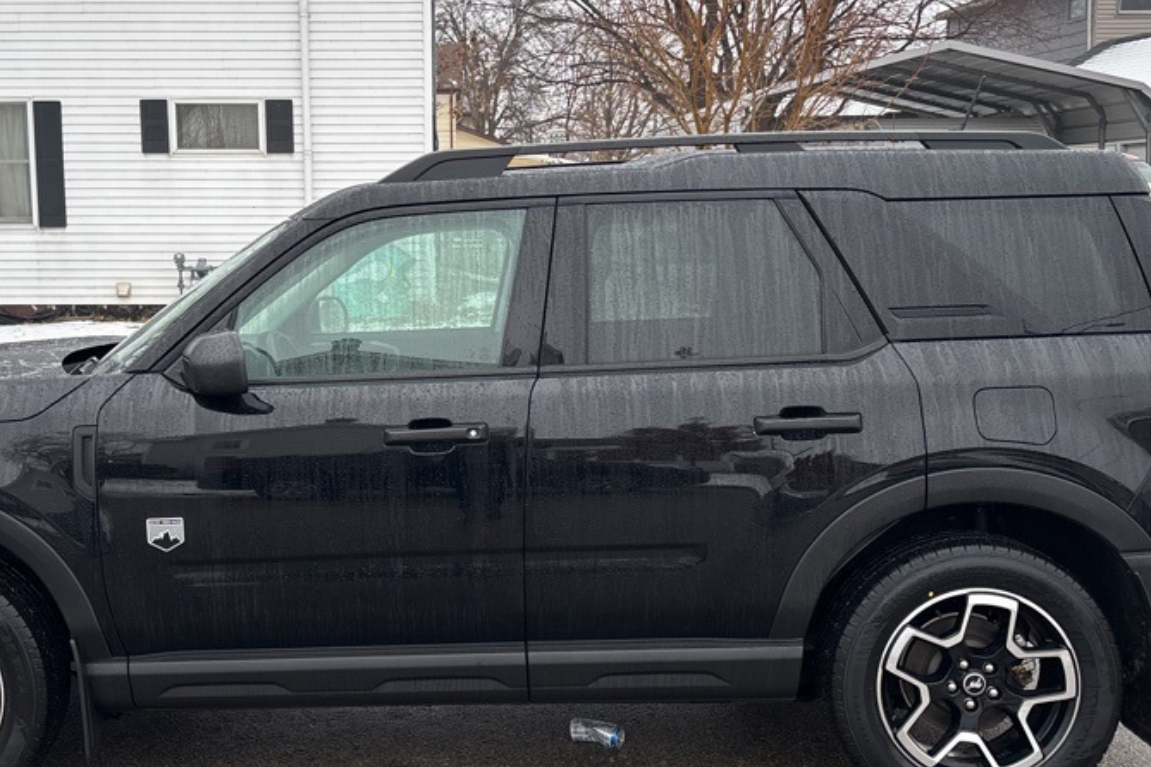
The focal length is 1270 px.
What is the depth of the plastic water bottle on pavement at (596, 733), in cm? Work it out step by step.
Edges: (569, 728), (624, 738)
True size ≈ 16.2 cm
Apparent size = √((624 - 569)² + (738 - 728)²) = 56 px
Distance from the camera = focal length × true size / apparent size = 1270 × 16.2 / 56 = 367.4 cm
